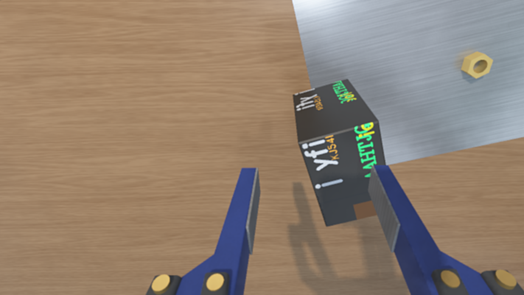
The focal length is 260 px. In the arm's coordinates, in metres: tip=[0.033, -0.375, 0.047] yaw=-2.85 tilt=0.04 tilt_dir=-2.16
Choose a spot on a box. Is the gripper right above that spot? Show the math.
Box: pixel (338, 149)
Spot straight below the gripper: (309, 152)
Gap right in the picture: about 0.016 m
Gap up in the picture: about 0.001 m
Picture right, in the arm's axes = (cos(yaw), sin(yaw)) = (cos(-2.85), sin(-2.85)) = (-0.958, -0.287)
Picture up, in the arm's axes = (-sin(yaw), cos(yaw)) = (0.287, -0.958)
Move = gap right * picture right + gap up * picture up = 0.016 * (-0.958, -0.287) + 0.001 * (0.287, -0.958) = (-0.015, -0.006) m
Goal = tip + move = (0.033, -0.375) + (-0.015, -0.006) = (0.018, -0.381) m
Length of the move = sqrt((-0.015)^2 + (-0.006)^2) = 0.016 m
Lined up (within 0.02 m)? 0.016 < 0.02, so yes
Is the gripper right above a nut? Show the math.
Nut: pixel (481, 66)
Spot straight below the gripper: (309, 152)
Gap right in the picture: about 0.136 m
Gap up in the picture: about 0.025 m
Picture right, in the arm's axes = (cos(yaw), sin(yaw)) = (cos(-2.85), sin(-2.85)) = (-0.958, -0.287)
Picture up, in the arm's axes = (-sin(yaw), cos(yaw)) = (0.287, -0.958)
Move = gap right * picture right + gap up * picture up = 0.136 * (-0.958, -0.287) + 0.025 * (0.287, -0.958) = (-0.123, -0.063) m
Goal = tip + move = (0.033, -0.375) + (-0.123, -0.063) = (-0.090, -0.438) m
Length of the move = sqrt((-0.123)^2 + (-0.063)^2) = 0.138 m
Lined up (within 0.02 m)? 0.138 >= 0.02, so no
